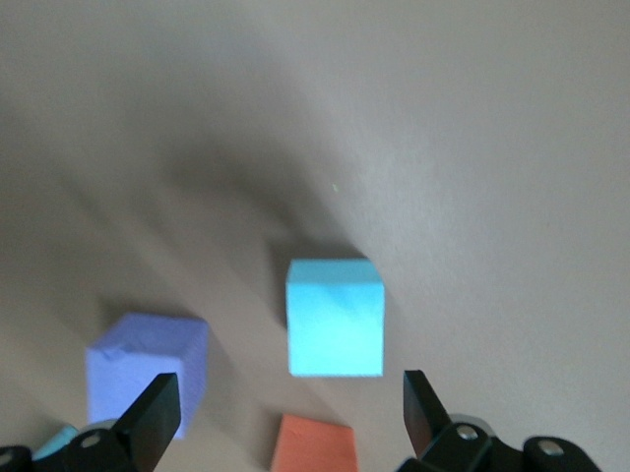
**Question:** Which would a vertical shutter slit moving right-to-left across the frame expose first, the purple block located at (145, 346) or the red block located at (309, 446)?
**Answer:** The red block.

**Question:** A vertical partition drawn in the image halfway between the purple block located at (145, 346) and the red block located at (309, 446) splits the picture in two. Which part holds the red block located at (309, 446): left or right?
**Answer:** Right.

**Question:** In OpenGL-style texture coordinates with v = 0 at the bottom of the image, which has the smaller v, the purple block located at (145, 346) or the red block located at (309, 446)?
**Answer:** The red block.

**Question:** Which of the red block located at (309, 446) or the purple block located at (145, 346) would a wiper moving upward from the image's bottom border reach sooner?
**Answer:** The red block.

